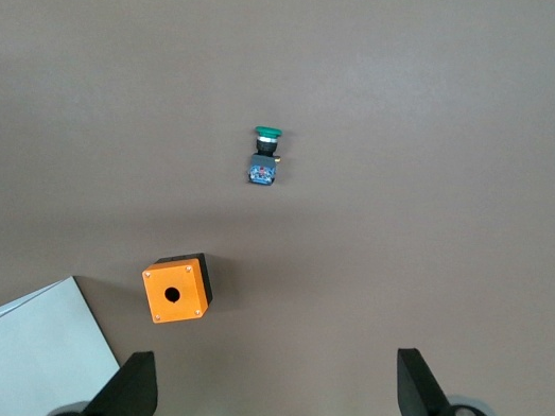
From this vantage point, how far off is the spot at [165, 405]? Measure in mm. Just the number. 687
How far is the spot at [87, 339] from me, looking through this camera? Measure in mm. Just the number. 628
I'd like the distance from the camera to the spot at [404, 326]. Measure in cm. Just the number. 62.5
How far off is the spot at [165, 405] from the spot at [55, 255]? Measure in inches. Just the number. 11.8
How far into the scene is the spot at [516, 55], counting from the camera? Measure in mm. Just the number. 542
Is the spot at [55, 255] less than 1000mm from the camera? yep
